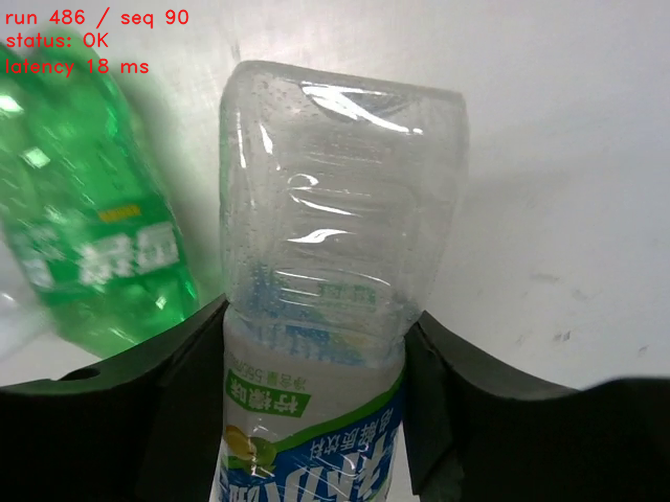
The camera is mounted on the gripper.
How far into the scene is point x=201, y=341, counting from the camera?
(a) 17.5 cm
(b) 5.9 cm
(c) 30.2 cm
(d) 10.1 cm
(d)
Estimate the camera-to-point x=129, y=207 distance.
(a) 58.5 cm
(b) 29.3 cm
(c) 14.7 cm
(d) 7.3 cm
(c)
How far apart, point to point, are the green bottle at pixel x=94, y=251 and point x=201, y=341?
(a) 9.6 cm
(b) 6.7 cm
(b)
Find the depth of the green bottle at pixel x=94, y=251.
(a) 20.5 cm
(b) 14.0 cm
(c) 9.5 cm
(b)
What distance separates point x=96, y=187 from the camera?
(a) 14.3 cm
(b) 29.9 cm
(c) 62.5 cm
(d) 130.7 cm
(a)
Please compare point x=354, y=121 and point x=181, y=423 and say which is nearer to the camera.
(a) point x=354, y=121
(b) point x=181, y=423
(b)
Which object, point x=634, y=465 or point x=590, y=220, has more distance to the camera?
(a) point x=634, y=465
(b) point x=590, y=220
(b)
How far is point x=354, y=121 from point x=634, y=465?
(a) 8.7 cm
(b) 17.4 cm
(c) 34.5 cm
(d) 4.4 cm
(b)
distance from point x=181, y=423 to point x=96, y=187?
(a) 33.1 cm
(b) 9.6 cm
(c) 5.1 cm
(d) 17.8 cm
(b)
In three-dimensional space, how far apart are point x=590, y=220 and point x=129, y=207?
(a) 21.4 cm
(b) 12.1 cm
(a)
